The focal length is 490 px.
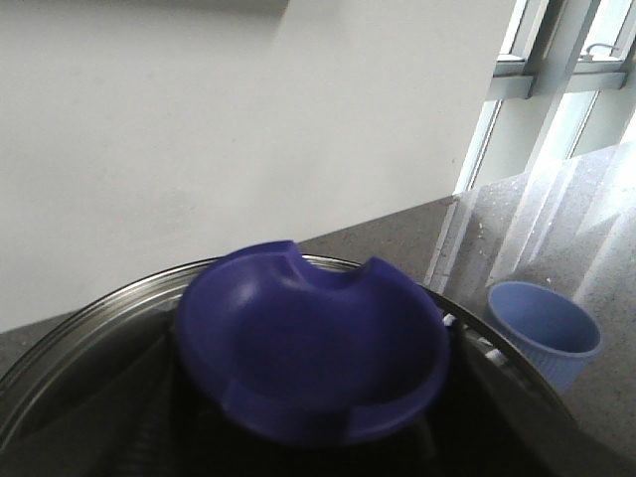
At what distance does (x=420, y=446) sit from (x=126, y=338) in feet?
0.343

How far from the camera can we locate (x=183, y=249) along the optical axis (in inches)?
18.77

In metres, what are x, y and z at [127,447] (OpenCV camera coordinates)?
(-0.028, 0.033, 0.072)

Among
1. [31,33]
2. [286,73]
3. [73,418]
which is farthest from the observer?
[286,73]

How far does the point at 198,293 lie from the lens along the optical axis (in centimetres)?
11.5

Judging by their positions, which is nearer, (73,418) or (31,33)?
(73,418)

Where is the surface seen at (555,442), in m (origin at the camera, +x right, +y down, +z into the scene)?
(0.034, 0.032, 0.072)

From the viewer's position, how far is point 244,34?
0.411m

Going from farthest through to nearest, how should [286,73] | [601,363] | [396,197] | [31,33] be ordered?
[396,197]
[601,363]
[286,73]
[31,33]

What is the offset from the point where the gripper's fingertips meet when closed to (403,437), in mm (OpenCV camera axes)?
(21, 20, 4)

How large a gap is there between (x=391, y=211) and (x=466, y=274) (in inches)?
5.83

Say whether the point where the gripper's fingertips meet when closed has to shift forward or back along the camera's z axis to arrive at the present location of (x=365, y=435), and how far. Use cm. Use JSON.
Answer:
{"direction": "back", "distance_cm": 2.7}

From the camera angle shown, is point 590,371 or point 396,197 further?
point 396,197

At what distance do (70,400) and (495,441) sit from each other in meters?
0.128

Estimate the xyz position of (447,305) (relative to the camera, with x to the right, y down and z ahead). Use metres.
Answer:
(0.051, 0.034, 0.194)

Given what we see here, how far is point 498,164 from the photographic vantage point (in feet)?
5.597

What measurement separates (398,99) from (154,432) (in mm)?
550

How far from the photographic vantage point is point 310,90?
48.8 centimetres

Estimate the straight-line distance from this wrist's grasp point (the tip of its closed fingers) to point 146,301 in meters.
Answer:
0.088

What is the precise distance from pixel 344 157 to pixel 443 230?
0.217 meters

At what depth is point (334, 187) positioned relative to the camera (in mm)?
589

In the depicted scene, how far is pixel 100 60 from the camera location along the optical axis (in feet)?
1.135

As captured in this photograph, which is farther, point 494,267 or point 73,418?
point 494,267

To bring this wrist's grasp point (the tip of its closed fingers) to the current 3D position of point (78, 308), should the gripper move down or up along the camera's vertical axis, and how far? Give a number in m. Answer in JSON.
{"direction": "down", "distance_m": 0.045}

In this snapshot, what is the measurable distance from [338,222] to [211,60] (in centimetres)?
28.8

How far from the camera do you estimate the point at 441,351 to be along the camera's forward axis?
4.14 inches

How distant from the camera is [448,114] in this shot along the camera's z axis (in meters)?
0.679
